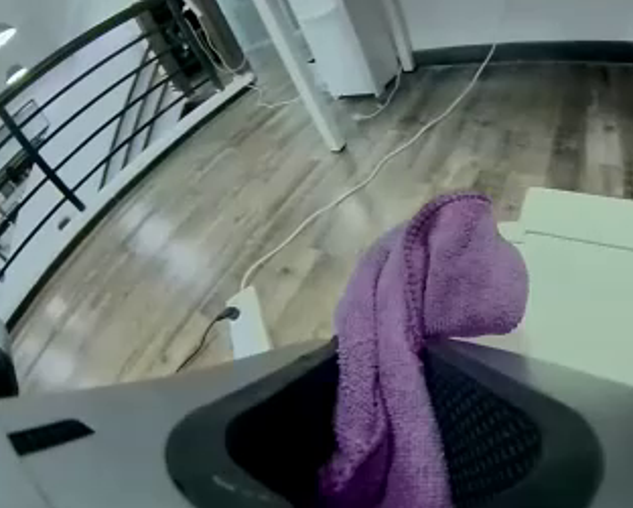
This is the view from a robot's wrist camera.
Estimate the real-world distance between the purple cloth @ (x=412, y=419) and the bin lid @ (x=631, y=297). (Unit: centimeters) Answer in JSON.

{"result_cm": 15.6}

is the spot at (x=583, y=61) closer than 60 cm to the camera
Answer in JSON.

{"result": false}

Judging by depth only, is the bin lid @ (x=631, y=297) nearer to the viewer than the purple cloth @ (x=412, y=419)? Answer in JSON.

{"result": false}

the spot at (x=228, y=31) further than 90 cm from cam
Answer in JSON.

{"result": true}

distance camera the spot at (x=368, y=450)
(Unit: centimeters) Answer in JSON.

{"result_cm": 7.9}

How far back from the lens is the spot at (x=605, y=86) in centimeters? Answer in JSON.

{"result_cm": 67.1}

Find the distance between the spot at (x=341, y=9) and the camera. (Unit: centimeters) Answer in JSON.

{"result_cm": 101.8}

